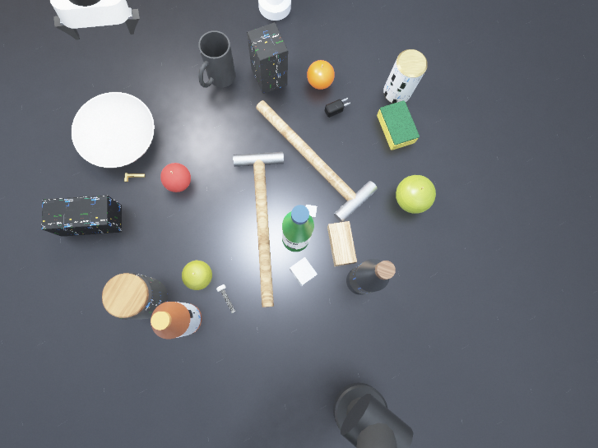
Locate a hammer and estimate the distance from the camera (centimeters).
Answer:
[320,165], 92.8 centimeters

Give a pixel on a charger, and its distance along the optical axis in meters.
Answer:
[335, 108], 0.957 meters

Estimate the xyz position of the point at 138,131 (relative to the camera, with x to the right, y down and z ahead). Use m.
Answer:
(-0.361, -0.209, 0.950)

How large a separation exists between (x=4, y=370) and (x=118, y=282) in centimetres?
33.9

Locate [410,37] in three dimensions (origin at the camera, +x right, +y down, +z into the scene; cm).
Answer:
(27.5, -45.8, 103.5)

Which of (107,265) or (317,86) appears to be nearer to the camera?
(107,265)

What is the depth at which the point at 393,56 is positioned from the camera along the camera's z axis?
40.24 inches

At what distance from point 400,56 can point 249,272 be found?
557 mm

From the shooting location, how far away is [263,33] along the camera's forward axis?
0.870 metres

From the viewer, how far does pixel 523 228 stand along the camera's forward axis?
943mm

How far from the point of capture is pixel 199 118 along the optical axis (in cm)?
96.7

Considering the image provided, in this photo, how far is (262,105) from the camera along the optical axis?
953 mm

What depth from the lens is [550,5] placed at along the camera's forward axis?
1.072 m

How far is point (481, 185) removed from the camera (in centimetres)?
96.1

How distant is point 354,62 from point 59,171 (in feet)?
2.364

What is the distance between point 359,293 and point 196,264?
0.337 metres

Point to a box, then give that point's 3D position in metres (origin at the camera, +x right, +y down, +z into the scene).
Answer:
(268, 57), at (-0.062, -0.338, 0.860)

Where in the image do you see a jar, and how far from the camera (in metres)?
(133, 296), 0.745 metres

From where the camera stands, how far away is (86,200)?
2.747 feet

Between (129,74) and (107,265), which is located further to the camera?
(129,74)
